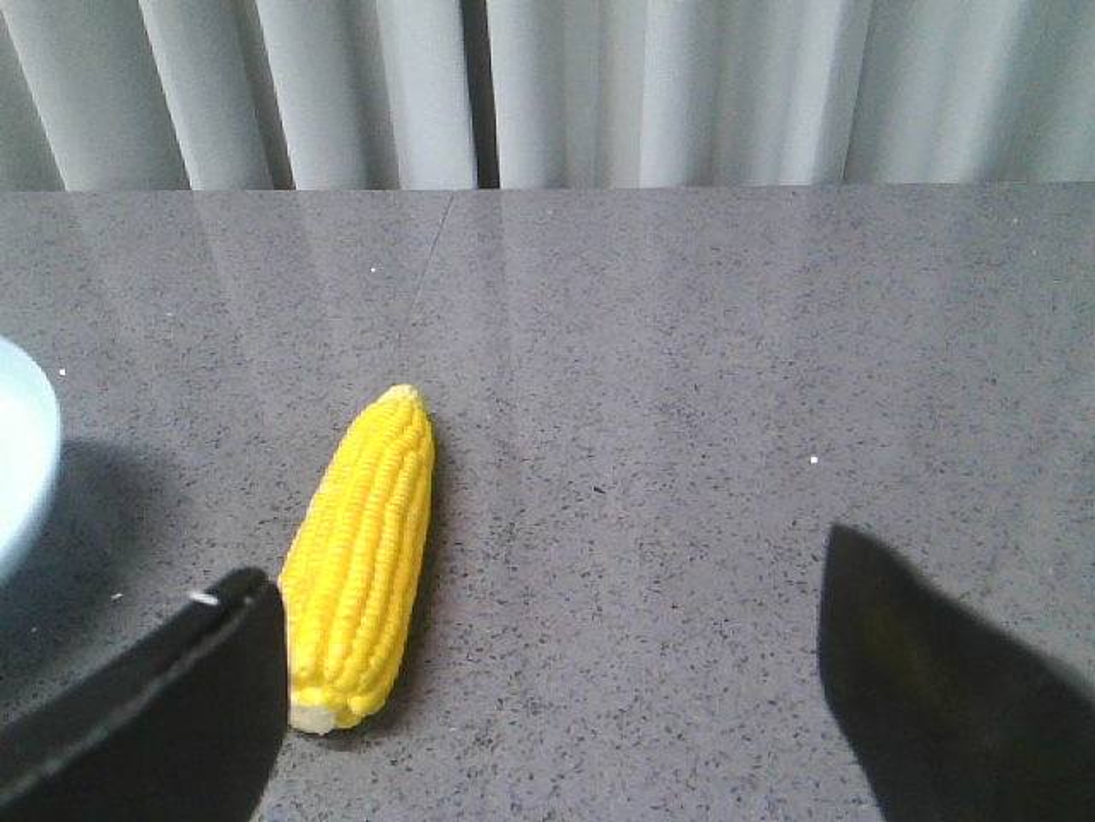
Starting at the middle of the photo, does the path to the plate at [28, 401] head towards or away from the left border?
towards
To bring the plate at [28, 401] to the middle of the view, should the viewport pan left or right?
left
